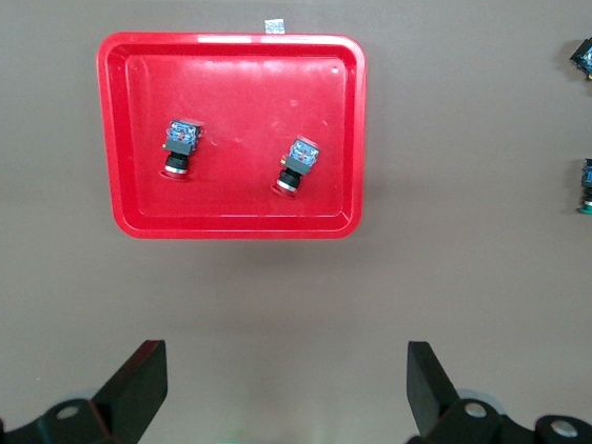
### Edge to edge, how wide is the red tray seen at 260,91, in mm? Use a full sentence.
Side to side, the width of the red tray seen at 260,91 is about 331 mm.

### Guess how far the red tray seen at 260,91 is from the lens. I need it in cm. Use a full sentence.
From where the picture was taken, the red tray seen at 260,91 is about 53.6 cm away.

